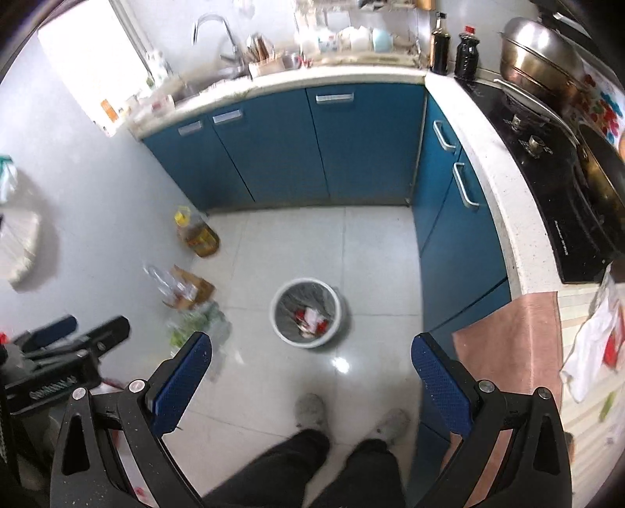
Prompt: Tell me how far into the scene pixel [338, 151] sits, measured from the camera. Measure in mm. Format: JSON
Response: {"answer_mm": 902}

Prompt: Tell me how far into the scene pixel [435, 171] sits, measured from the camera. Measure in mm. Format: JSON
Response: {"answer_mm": 667}

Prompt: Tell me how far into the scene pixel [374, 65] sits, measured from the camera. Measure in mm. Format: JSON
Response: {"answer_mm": 588}

